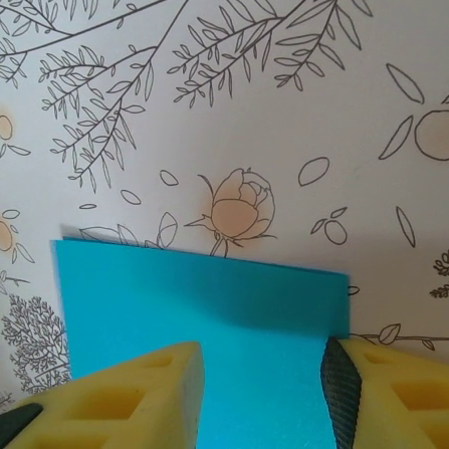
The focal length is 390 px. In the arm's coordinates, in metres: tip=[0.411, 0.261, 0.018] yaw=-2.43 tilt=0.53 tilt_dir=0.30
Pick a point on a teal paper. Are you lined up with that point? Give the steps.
Teal paper: at (263, 318)
Going straight down, the gripper lands at: (280, 344)
Error right in the image: about -0.005 m
Error up in the image: about 0.005 m
Image right, in the arm's axes = (cos(yaw), sin(yaw)) = (cos(-2.43), sin(-2.43)) = (-0.757, -0.653)
Image up, in the arm's axes = (-sin(yaw), cos(yaw)) = (0.653, -0.757)
Move = error right * image right + error up * image up = -0.005 * (-0.757, -0.653) + 0.005 * (0.653, -0.757) = (0.007, -0.001) m
Goal = tip + move = (0.411, 0.261) + (0.007, -0.001) = (0.418, 0.260) m
Length of the move = sqrt(0.007^2 + (-0.001)^2) = 0.007 m
Lined up (within 0.02 m)? 0.007 < 0.02, so yes
